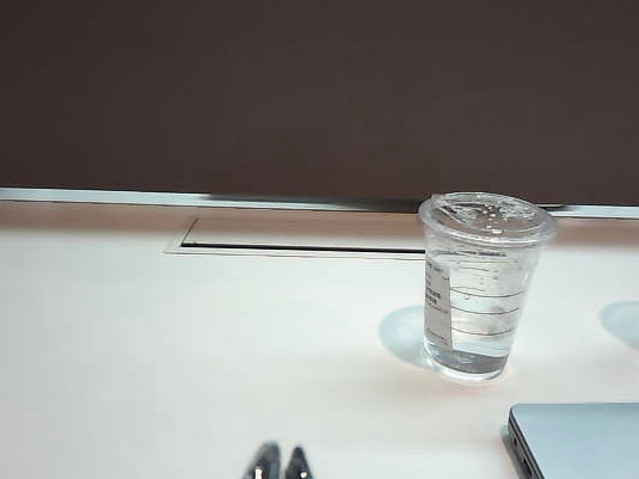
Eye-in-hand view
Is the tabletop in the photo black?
No, the tabletop is white.
Estimate the real-world distance between the coffee cup at (479, 288) and the table at (126, 357). Report lengths in inches. Use a full sentence.
Taking depth into account, the coffee cup at (479, 288) and the table at (126, 357) are 10.8 inches apart.
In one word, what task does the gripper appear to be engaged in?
Reaching
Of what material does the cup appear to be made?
The cup appears to be made of clear plastic.
